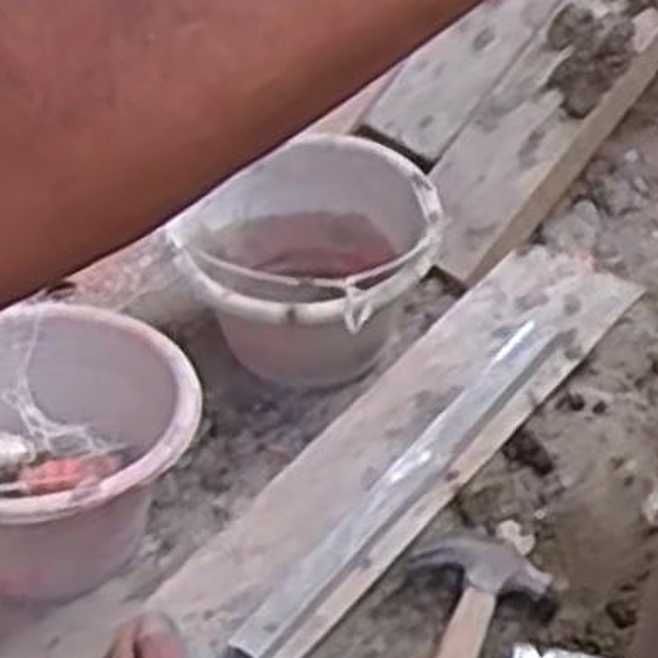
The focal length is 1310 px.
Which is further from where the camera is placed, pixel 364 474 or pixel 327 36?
pixel 364 474

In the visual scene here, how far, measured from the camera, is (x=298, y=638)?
39.71 inches

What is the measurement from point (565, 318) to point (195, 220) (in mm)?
366

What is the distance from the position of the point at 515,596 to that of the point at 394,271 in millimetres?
291

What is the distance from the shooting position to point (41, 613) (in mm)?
1081

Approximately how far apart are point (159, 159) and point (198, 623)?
2.638ft

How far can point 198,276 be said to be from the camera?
1.150 m

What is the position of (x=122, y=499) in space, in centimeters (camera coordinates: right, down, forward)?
(-15.9, 13.1, 99.3)

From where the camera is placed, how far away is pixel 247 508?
3.680ft

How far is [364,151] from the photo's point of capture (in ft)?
4.191

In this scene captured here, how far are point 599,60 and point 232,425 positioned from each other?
1.719 feet

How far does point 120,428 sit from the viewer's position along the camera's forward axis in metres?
1.161

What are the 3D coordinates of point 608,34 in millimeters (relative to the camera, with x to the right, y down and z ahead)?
(280, -296, 1341)

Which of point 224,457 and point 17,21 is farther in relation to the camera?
point 224,457

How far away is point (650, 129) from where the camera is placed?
165.2cm

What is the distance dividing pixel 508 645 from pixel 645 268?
1.815ft

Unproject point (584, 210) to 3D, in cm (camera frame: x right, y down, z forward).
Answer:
(28.0, -13.0, 145.6)

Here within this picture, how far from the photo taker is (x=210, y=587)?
3.463 ft

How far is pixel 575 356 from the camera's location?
1.203 metres

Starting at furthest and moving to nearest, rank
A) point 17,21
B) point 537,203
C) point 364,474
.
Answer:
point 537,203 → point 364,474 → point 17,21

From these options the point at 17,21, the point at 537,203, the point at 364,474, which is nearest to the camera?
the point at 17,21

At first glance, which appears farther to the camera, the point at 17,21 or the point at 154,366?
the point at 154,366

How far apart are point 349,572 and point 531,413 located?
0.730 feet
